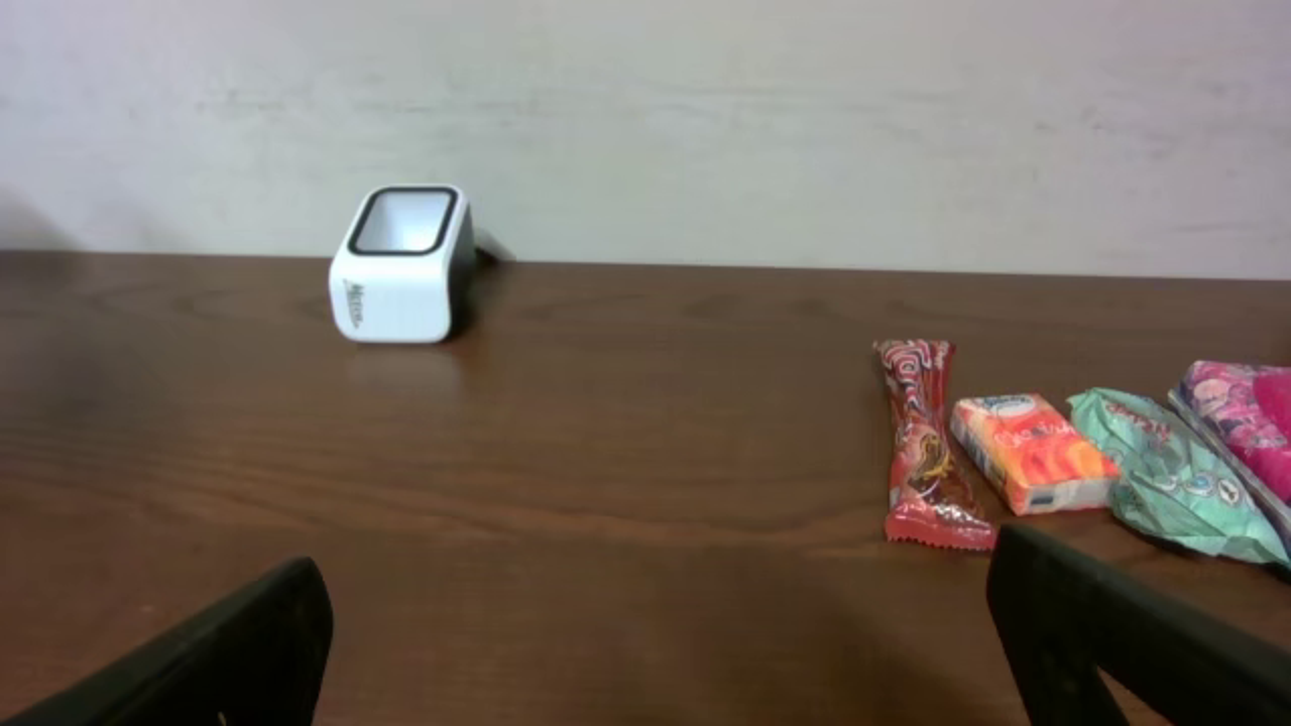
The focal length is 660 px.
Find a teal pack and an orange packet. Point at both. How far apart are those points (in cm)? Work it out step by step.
Teal pack: at (1181, 501), depth ≈ 29.9 cm
Orange packet: at (1051, 472), depth ≈ 32.6 cm
Gap across the image ≈ 4.4 cm
Depth gap = 32.6 - 29.9 = 2.7 cm
Distance = √(gap across the image² + depth gap²) = √(4.4² + 2.7²) = 5.2 cm
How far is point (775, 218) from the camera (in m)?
0.582
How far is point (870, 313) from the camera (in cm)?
53.6
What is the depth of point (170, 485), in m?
0.356
